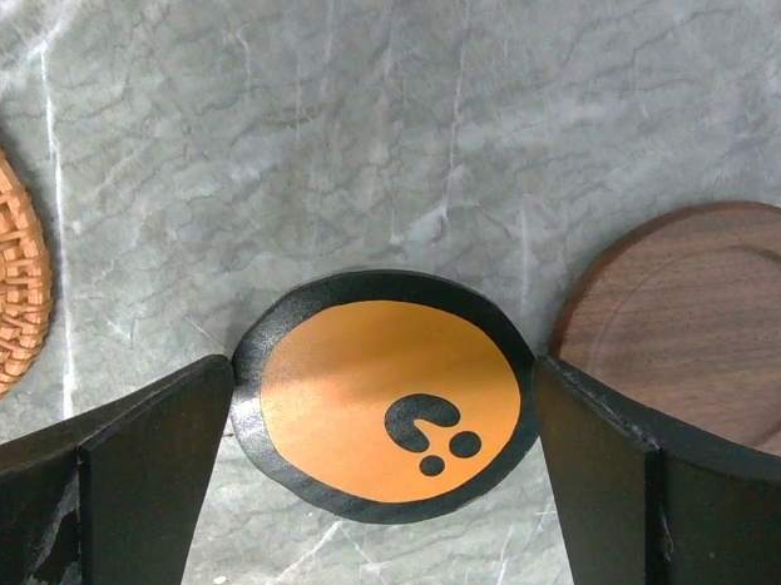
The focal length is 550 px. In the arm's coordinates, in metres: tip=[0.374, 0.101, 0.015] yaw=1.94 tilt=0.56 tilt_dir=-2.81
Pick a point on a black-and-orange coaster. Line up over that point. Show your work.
Black-and-orange coaster: pixel (389, 393)
Spot straight below the gripper: (381, 359)
Gap right in the picture ≈ 0.002 m
Gap up in the picture ≈ -0.011 m
Picture right, in the arm's axes = (cos(yaw), sin(yaw)) = (cos(1.94), sin(1.94)) = (-0.361, 0.933)
Picture up, in the arm's axes = (-sin(yaw), cos(yaw)) = (-0.933, -0.361)
Move = gap right · picture right + gap up · picture up = 0.002 · (-0.361, 0.933) + (-0.011) · (-0.933, -0.361) = (0.010, 0.006) m
Goal = tip + move = (0.374, 0.101) + (0.010, 0.006) = (0.384, 0.107) m
Distance to move = √(0.010² + 0.006²) = 0.012 m
Lined up already (within 0.02 m)? 0.012 < 0.02, so yes
